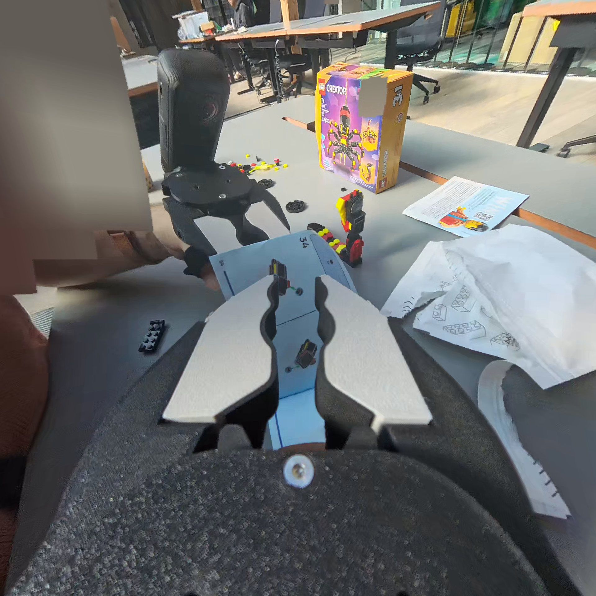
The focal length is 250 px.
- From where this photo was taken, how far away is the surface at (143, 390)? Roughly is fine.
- 7 centimeters.
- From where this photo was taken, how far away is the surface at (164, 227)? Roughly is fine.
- 25 centimeters.
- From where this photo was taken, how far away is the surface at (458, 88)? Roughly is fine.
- 282 centimeters.
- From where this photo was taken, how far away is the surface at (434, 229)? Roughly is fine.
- 33 centimeters.
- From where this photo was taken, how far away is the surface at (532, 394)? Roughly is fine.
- 19 centimeters.
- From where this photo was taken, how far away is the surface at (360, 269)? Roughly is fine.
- 30 centimeters.
